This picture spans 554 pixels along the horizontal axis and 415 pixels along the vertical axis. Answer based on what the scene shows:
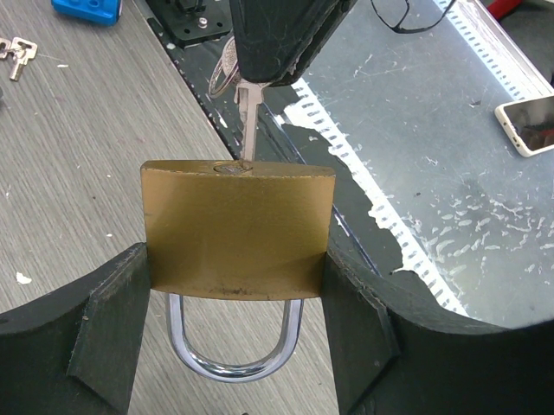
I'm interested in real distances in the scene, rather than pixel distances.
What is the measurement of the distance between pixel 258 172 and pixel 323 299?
0.173 ft

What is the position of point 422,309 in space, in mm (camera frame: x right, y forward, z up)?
(33, 88, -23)

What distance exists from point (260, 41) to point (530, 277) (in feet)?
1.505

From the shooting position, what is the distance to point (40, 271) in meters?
0.239

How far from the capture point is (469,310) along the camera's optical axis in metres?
0.385

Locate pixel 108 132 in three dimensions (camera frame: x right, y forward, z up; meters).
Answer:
(-0.140, 0.299, 0.062)

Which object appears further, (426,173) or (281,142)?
(426,173)

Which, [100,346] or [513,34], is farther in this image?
[513,34]

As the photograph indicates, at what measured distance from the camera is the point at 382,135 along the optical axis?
43.4 centimetres

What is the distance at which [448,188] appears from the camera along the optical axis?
0.444m

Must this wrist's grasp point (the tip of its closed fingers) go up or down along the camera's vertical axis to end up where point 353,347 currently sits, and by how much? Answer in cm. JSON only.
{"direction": "down", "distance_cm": 1.9}

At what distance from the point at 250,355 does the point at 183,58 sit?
281 mm

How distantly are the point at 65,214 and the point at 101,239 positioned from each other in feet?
0.105

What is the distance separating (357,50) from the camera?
47.7cm

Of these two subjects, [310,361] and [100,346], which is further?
[310,361]

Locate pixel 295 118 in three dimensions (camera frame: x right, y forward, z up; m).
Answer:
(0.018, 0.390, 0.092)

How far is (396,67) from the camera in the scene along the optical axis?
49.6cm

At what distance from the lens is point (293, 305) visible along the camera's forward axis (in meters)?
0.150

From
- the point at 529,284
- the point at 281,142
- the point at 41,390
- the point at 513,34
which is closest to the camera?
the point at 41,390

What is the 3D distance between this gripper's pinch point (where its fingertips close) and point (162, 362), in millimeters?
149

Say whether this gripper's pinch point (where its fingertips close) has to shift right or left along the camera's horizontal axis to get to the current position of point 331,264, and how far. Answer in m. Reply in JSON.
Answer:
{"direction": "right", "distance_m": 0.036}

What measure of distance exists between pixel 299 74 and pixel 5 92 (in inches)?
10.89

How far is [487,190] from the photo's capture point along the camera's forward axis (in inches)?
18.59

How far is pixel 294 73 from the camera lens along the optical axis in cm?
11.5

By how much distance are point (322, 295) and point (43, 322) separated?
0.312 ft

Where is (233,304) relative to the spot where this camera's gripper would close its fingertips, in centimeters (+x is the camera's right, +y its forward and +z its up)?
(-1.7, 14.1, -5.7)

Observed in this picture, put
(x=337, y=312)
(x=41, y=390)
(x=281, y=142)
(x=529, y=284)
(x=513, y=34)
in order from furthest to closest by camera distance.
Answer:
(x=513, y=34) > (x=529, y=284) > (x=281, y=142) > (x=337, y=312) > (x=41, y=390)
